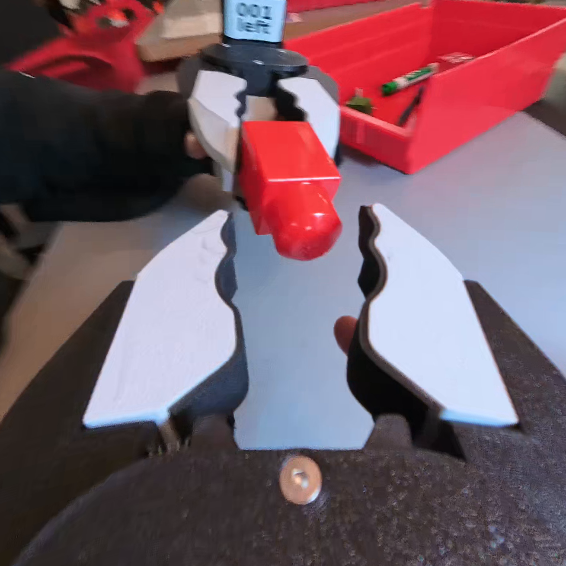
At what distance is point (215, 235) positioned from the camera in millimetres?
109

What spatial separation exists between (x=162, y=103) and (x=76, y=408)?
31.2cm

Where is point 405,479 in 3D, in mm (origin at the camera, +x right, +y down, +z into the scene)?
(18, 27, 53)

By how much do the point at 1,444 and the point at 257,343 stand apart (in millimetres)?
184

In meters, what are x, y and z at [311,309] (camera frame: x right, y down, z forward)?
(0.022, 0.017, 0.256)

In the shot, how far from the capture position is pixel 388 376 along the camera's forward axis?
0.070 metres

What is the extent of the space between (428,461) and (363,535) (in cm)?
1.4

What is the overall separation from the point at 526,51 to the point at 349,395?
384 mm

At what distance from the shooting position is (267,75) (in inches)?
8.24

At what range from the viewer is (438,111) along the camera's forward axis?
0.958ft

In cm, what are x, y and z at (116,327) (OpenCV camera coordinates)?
(-3.7, 0.9, 8.2)

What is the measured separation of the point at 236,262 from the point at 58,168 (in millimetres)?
207

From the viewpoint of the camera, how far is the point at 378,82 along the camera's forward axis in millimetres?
483

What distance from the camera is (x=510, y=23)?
0.397m

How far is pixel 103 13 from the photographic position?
0.927 meters

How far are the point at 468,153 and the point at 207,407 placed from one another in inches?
15.69

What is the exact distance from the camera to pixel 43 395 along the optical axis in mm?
71

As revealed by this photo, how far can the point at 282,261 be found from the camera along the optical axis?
292 mm
